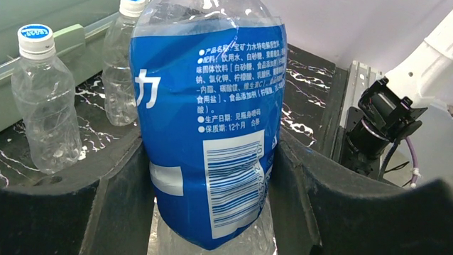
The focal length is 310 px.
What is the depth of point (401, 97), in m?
0.46
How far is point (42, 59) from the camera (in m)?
0.30
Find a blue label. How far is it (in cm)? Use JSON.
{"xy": [208, 75], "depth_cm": 8.9}
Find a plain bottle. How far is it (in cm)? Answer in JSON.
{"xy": [43, 84], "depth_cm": 31.1}
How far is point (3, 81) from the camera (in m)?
0.38
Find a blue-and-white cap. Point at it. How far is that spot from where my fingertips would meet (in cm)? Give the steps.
Where the fingertips would meet: pixel (211, 124), depth ≈ 14.9 cm
Blue-and-white cap: pixel (35, 34), depth ≈ 28.9 cm
Forward = object depth - fingertip depth = 28.9 - 14.9 = 14.0 cm
Right of the fingertips ≈ -17.0 cm
Down from the fingertips ≈ -6.8 cm
Straight-line distance = sqrt(forward^2 + right^2 + down^2) = sqrt(14.0^2 + (-17.0)^2 + (-6.8)^2) = 23.0 cm
